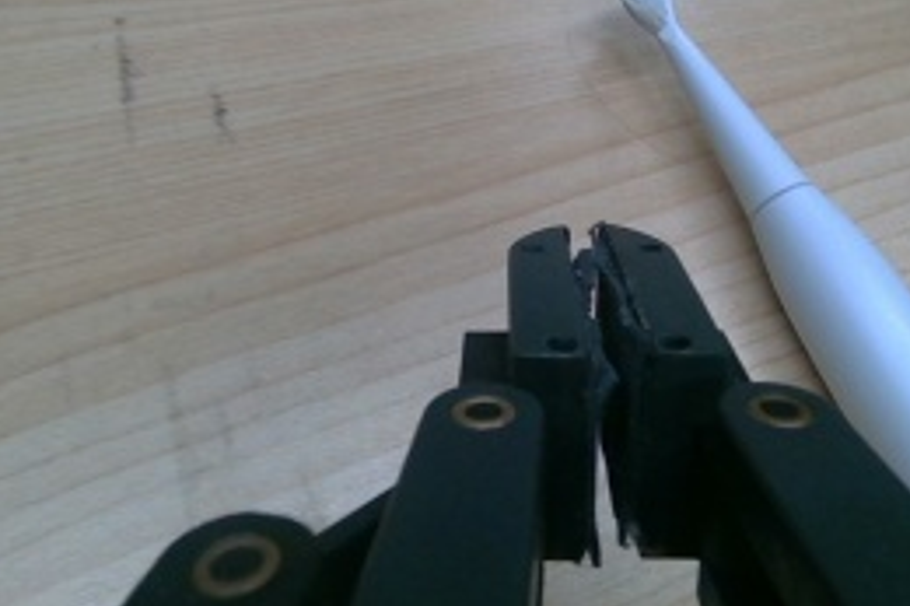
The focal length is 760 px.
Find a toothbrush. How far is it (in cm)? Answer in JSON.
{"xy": [810, 264], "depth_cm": 16.5}
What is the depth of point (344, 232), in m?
0.173
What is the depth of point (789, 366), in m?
0.168
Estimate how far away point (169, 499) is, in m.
0.142
